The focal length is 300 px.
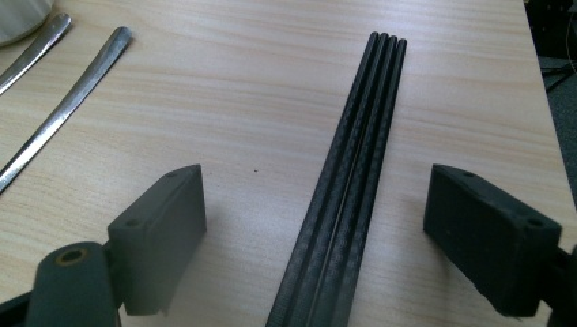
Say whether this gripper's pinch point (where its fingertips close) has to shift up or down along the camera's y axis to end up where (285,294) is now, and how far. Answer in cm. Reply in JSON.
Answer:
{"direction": "down", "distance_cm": 3.4}

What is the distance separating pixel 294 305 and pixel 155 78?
11.6 cm

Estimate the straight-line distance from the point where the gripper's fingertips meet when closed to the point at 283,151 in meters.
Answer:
0.016

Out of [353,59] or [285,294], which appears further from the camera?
[353,59]

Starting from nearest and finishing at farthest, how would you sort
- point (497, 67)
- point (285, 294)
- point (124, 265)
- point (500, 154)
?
point (124, 265) < point (285, 294) < point (500, 154) < point (497, 67)

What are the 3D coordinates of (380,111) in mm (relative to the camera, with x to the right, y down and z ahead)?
(39, -22, 124)

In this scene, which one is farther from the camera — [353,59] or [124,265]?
[353,59]

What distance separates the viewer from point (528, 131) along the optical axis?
0.401ft

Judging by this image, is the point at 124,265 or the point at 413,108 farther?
the point at 413,108

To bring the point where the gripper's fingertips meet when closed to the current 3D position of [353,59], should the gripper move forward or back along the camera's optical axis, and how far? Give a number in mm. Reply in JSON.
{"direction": "forward", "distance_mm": 31}

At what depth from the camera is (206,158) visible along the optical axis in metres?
0.117

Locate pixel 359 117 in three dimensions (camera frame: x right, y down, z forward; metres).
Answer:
(0.030, -0.019, 0.123)

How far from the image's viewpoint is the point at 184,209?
2.82 inches

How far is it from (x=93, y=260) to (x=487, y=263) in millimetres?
81

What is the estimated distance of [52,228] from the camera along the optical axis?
104 mm

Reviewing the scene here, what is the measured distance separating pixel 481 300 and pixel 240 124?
0.345ft

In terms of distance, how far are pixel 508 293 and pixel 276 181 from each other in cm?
7.4

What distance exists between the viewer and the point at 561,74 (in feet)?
2.976

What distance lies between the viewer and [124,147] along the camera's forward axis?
0.395ft

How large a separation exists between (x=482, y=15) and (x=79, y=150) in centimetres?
20.8

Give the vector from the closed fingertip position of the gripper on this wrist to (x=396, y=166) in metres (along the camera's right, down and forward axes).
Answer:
(0.033, -0.005, 0.002)

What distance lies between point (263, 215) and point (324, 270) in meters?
0.028

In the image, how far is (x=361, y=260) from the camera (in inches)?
3.83

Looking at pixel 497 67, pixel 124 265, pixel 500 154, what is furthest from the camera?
pixel 497 67

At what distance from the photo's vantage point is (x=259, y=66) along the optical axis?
14.2 centimetres

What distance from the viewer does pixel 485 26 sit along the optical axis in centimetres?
15.4

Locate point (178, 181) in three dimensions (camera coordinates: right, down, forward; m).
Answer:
(-0.027, 0.005, 0.073)
